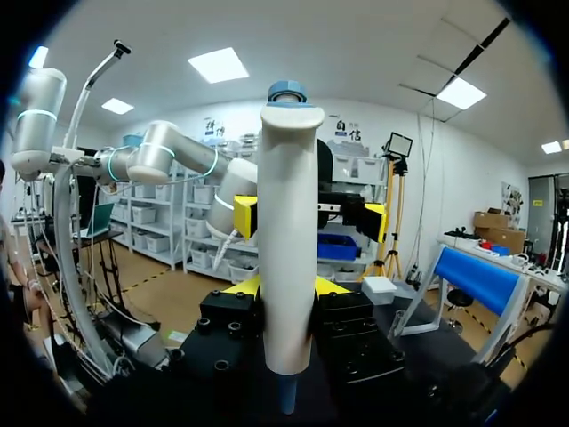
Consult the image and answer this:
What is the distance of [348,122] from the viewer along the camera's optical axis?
7.672 ft

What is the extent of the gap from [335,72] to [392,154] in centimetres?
117.6

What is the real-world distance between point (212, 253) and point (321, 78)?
2617 mm

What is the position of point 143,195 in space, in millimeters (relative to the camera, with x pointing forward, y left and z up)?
(2335, 2306, 199)

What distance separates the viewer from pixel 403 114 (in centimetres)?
220.2

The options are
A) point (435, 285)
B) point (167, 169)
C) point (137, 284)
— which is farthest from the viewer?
point (435, 285)

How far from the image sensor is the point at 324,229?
2436 mm

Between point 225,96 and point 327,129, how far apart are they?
166.5 cm

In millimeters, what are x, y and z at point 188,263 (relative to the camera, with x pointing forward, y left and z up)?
(2242, 1367, -770)

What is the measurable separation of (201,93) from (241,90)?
0.670 m

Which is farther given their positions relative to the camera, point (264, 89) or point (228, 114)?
point (228, 114)

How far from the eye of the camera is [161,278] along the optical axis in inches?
72.99

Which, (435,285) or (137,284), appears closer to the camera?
(137,284)

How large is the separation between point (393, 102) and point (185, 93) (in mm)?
3147

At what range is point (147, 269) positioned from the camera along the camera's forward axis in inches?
77.45

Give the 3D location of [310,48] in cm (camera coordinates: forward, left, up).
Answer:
(136.8, -22.4, 159.6)

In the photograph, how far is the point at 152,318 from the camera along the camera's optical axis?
1099 millimetres

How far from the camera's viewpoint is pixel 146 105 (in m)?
2.292

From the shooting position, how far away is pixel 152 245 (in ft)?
7.659

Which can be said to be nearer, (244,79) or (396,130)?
(244,79)

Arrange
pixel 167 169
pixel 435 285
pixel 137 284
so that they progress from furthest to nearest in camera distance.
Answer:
pixel 435 285
pixel 137 284
pixel 167 169

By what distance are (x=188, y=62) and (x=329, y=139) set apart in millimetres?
2117

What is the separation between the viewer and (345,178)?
185.2 cm
